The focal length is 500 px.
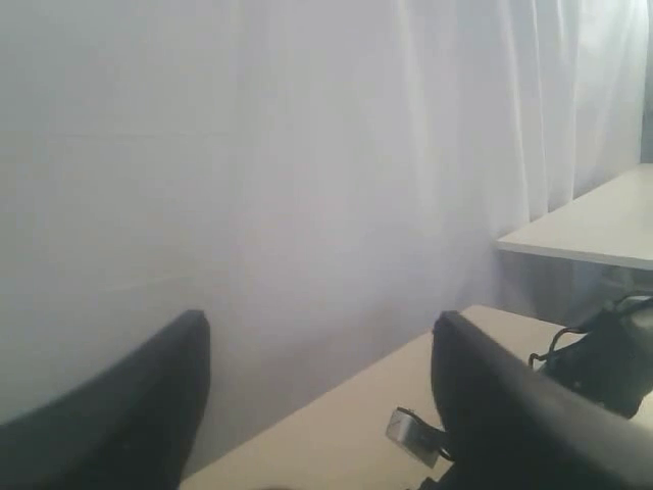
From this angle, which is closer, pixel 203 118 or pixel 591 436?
pixel 591 436

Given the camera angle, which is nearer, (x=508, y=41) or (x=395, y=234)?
(x=395, y=234)

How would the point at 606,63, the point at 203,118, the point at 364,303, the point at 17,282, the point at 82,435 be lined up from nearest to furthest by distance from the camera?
the point at 82,435
the point at 17,282
the point at 203,118
the point at 364,303
the point at 606,63

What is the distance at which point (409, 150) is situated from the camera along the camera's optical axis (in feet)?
4.358

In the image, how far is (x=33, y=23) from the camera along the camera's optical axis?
2.341 ft

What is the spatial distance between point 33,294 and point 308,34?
2.293ft

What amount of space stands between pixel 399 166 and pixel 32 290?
0.875 meters

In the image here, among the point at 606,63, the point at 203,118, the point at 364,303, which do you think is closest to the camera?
the point at 203,118

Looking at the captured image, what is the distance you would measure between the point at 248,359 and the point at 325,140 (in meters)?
0.492

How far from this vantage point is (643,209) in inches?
76.55

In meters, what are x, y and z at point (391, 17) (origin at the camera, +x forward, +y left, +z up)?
(1.210, -0.160, 0.490)

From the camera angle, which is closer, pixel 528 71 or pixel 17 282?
pixel 17 282

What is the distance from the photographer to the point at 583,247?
5.176ft

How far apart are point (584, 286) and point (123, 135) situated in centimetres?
184.5

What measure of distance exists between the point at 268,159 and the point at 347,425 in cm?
51.7

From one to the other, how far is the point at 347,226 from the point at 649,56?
7.091 feet

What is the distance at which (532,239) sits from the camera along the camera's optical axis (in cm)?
171.5

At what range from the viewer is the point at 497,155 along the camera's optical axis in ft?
5.442

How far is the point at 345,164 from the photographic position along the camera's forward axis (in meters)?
1.160

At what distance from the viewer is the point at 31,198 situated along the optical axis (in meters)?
0.731

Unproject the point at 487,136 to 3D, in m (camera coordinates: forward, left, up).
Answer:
(1.591, -0.513, 0.272)

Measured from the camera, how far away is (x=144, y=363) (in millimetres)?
88

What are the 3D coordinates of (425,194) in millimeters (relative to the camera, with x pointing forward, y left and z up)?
(1401, -283, 78)
